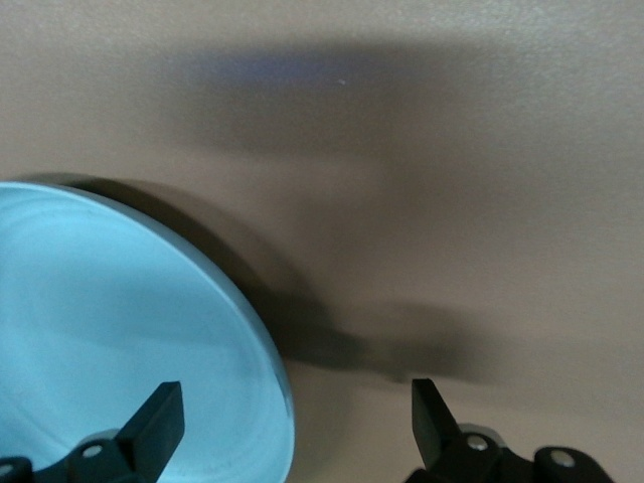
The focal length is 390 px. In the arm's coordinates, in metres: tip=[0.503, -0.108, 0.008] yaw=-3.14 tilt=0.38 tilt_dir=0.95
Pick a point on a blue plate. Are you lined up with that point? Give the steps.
Blue plate: pixel (110, 321)
Spot straight below the gripper: (298, 384)
Offset right in the picture ≈ -0.100 m
Offset up in the picture ≈ 0.008 m
Picture right, in the arm's axes = (cos(yaw), sin(yaw)) = (cos(-3.14), sin(-3.14)) = (-1.000, -0.002)
Picture up, in the arm's axes = (-sin(yaw), cos(yaw)) = (0.002, -1.000)
Move = offset right * picture right + offset up * picture up = -0.100 * (-1.000, -0.002) + 0.008 * (0.002, -1.000) = (0.100, -0.008) m
New position = tip + move = (0.503, -0.108) + (0.100, -0.008) = (0.603, -0.116) m
Length of the move = sqrt(0.100^2 + (-0.008)^2) = 0.100 m
Lined up (within 0.02 m)? 0.100 >= 0.02, so no
